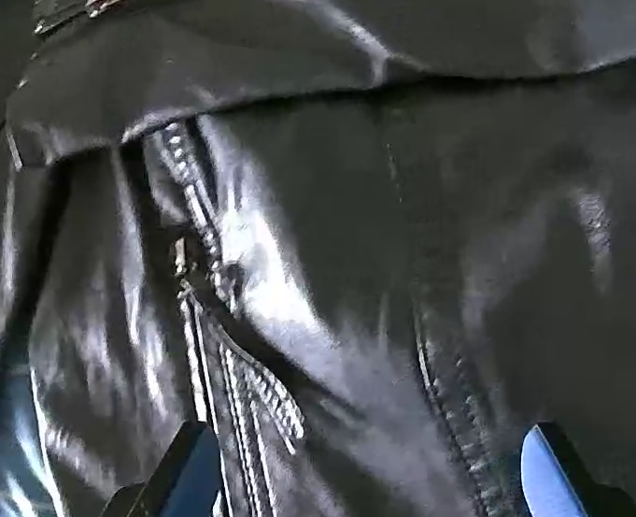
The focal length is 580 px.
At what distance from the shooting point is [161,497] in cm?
8.9

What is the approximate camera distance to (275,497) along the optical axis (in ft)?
0.450

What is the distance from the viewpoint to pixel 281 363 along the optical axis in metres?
0.135

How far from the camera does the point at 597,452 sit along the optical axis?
0.100 m

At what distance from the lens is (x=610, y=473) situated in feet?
0.323

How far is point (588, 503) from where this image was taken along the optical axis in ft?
0.254
